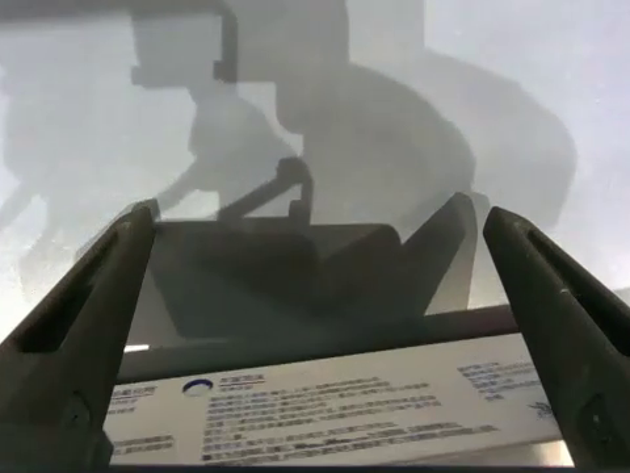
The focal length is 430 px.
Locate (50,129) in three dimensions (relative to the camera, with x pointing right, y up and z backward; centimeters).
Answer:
(-7.6, 3.1, -12.1)

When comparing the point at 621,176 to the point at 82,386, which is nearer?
the point at 82,386

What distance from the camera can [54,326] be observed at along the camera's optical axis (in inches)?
3.24

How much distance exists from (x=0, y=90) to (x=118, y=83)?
33 mm

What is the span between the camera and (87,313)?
0.08 metres

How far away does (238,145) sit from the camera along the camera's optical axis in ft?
0.43

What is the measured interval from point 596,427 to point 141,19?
143 millimetres

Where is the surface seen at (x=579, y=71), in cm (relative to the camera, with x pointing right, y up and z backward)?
(8.0, 5.0, -13.6)

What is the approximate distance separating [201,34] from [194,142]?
0.098ft

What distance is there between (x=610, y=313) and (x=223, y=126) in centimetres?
10.6

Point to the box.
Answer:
[328, 414]

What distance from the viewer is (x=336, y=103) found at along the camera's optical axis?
131 mm

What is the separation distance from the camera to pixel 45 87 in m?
0.12

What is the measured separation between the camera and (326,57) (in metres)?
0.13

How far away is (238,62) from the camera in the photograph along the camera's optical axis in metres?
0.12

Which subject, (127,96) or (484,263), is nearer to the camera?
(127,96)

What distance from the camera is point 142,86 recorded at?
12.2 cm

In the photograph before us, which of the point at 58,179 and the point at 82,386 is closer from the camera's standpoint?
the point at 82,386
